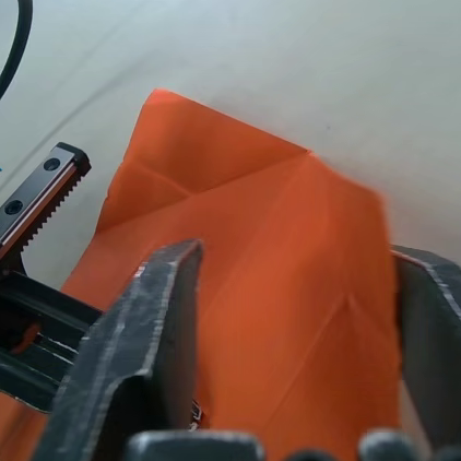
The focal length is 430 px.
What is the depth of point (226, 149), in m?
0.15
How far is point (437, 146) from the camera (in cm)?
13.4
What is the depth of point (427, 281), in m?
0.08
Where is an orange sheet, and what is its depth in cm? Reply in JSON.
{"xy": [299, 371], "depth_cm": 10.9}
